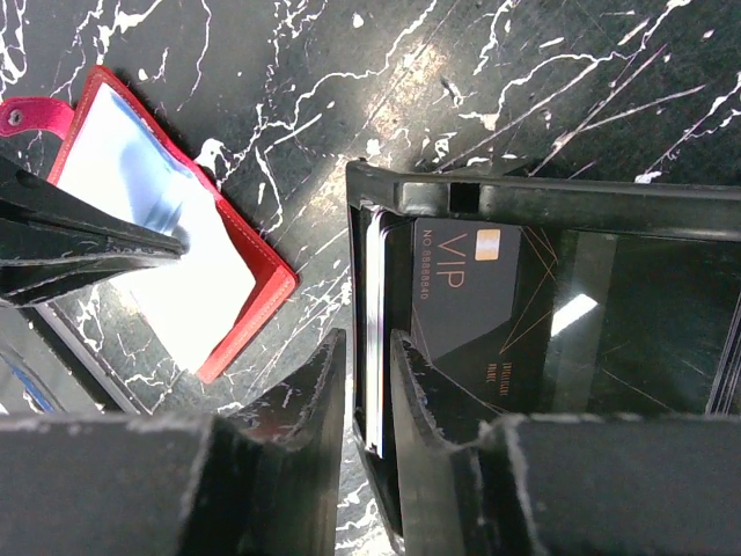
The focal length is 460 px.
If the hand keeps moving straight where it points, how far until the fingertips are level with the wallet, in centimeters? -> 13.9
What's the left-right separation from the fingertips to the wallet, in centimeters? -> left 18.1
